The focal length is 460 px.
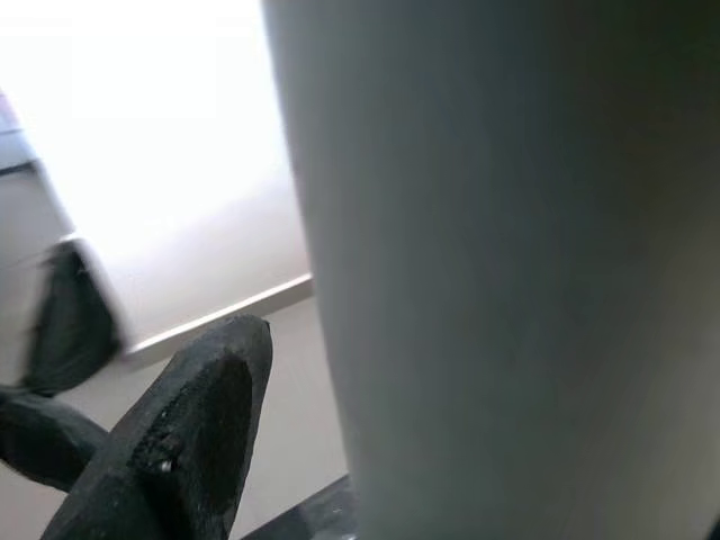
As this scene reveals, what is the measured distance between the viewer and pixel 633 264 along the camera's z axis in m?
0.062

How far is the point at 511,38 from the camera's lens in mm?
60

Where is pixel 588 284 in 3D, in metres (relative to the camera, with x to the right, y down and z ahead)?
(0.033, 0.002, 0.065)

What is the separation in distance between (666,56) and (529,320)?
38 mm

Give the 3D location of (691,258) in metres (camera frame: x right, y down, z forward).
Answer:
(0.046, -0.001, 0.062)

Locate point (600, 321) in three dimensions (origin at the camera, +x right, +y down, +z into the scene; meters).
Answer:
(0.035, 0.008, 0.066)

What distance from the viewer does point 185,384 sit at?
74 mm

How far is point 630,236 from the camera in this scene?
2.41 inches

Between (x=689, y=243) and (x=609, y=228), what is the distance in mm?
11

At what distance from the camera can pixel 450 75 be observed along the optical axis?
6.7cm

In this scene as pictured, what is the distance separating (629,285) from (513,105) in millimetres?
30

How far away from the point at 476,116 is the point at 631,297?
0.034m

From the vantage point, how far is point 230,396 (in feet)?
0.260

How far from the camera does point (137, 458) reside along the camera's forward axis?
63mm

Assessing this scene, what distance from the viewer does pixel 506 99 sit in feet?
0.203

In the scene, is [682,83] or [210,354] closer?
[682,83]

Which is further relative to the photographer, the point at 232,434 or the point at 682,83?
the point at 232,434

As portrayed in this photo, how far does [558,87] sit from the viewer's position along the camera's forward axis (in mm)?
58

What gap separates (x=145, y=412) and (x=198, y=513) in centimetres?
1.7
